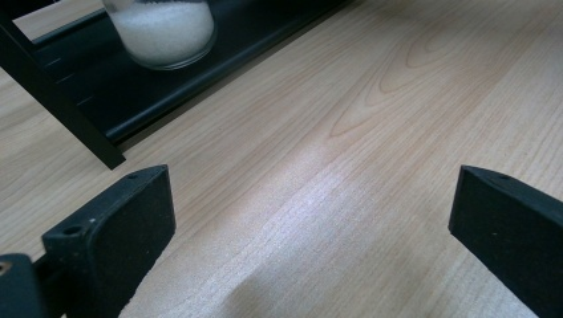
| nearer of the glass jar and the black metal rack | The glass jar. |
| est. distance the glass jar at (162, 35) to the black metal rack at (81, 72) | 0.093 m. |
